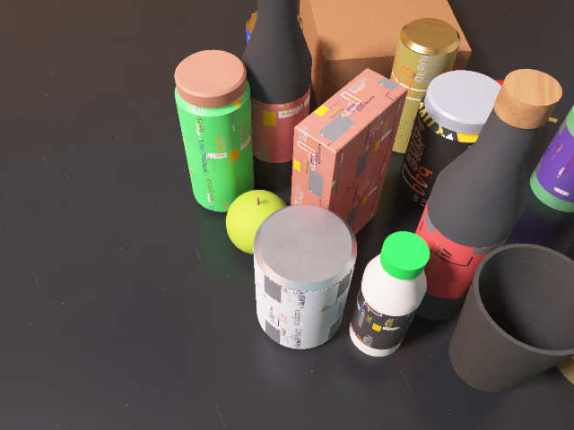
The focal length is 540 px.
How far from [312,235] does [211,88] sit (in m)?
0.139

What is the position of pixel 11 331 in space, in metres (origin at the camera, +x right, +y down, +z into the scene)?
(-0.239, 0.102, 0.452)

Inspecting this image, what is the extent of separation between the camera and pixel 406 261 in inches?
13.89

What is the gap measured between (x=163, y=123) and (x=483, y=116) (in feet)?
1.115

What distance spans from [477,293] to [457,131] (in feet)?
0.497

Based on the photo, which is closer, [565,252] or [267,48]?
[267,48]

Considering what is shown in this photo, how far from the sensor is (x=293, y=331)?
0.418 metres

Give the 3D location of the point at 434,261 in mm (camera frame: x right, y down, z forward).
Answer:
(109, 34, 407)

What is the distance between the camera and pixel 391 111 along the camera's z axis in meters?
0.405

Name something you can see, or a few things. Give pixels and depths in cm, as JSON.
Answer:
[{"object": "cup", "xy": [526, 311], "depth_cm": 42.7}, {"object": "jar", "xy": [216, 126], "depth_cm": 43.2}, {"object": "can", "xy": [302, 274], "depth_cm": 36.7}]

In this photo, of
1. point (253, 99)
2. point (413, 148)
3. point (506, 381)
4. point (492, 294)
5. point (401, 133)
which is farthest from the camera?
point (401, 133)

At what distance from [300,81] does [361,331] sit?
0.210 meters

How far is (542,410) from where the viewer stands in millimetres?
428

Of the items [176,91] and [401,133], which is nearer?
[176,91]

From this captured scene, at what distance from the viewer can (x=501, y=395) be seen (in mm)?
434

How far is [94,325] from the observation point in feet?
1.503

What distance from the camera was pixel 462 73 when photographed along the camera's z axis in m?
0.478

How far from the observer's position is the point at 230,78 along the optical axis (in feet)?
1.377
